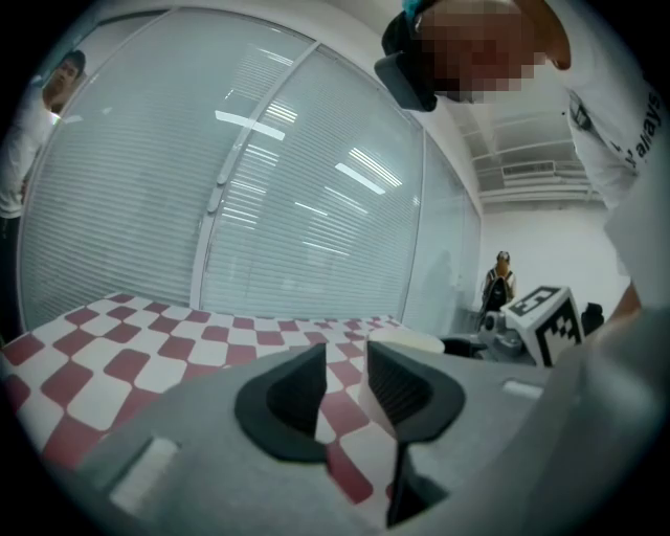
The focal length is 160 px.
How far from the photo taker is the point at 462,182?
62.00 inches

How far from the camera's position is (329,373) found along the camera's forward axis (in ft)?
0.969

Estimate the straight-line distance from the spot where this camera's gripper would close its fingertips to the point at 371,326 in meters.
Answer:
0.616

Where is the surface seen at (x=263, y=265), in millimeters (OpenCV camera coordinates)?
(-281, -4, 524)

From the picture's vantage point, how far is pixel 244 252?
0.485m

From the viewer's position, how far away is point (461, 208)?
1558 millimetres

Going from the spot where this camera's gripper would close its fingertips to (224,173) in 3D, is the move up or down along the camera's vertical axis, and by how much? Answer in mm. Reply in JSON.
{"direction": "up", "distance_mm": 359}

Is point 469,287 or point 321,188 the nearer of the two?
point 321,188

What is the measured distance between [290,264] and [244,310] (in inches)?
9.29

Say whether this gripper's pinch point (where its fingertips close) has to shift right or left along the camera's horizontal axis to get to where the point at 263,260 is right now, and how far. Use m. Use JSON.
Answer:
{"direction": "left", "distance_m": 0.288}

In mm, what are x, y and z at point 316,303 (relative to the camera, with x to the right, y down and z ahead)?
(-109, 154, 648)

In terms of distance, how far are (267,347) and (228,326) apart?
144 millimetres

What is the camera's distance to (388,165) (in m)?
0.833

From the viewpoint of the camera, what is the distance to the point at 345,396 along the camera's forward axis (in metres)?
0.235

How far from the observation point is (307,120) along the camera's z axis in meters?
0.547

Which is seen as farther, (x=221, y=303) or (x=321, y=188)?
(x=321, y=188)

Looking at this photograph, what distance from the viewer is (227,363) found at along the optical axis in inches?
9.03

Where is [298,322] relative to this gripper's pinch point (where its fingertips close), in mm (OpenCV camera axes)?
(-167, 152, 434)

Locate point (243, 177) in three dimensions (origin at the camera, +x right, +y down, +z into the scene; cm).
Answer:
(-34.5, -31.0, 45.3)

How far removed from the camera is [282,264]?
0.563 m

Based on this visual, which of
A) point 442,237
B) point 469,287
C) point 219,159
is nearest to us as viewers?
point 219,159

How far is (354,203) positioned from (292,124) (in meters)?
0.453

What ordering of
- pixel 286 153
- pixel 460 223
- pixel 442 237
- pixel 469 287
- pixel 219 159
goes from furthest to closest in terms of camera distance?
pixel 469 287 > pixel 460 223 > pixel 442 237 > pixel 286 153 > pixel 219 159

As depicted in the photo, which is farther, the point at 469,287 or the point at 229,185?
the point at 469,287

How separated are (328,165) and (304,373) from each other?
0.749 metres

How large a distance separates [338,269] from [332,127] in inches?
27.37

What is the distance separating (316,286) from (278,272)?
165mm
